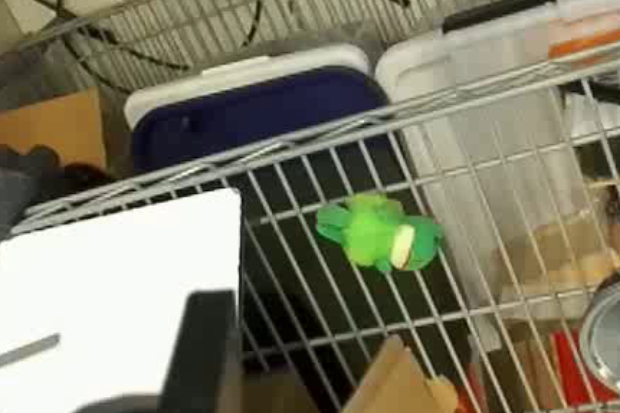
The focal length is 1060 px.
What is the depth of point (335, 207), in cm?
66.3
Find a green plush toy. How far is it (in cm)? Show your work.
Position in the image: (389, 239)
Edge pixels: (319, 215), (436, 250)
Apparent span = √((436 - 319)² + (250 - 215)²) = 122 px
Real span ≈ 7.7 cm
Depth = focal length × real span / apparent span = 1060 × 7.7 / 122 = 66.9 cm
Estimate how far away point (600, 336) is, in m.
0.661
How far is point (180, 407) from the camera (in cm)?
12.4
